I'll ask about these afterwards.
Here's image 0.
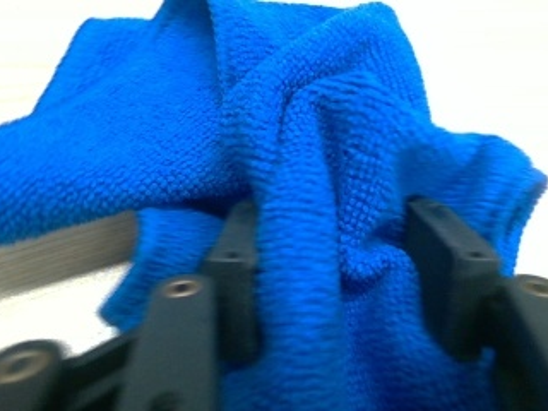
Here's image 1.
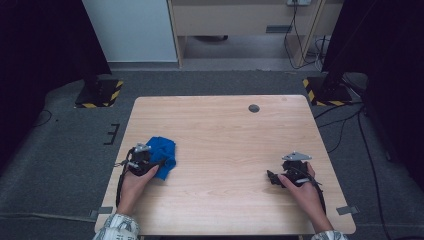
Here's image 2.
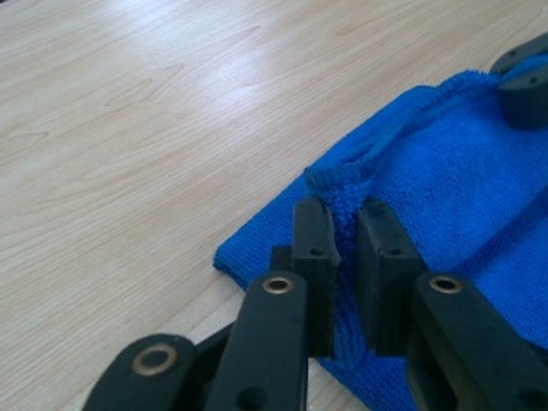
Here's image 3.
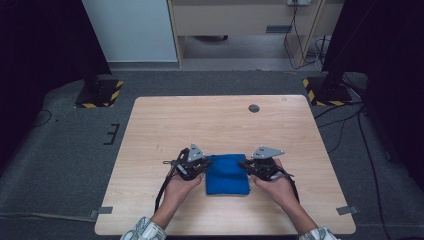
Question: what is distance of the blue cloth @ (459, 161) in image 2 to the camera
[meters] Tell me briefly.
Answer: 0.138 m.

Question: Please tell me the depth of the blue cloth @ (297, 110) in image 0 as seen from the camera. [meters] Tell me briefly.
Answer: Depth: 0.089 m.

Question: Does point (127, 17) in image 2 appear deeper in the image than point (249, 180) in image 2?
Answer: yes

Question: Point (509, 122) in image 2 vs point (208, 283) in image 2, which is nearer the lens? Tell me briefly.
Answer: Point (509, 122) in image 2 is the nearer one.

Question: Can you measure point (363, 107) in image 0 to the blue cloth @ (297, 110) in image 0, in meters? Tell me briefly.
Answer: Around 0.016 m.

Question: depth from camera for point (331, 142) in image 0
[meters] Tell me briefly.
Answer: I'd say 0.089 m.

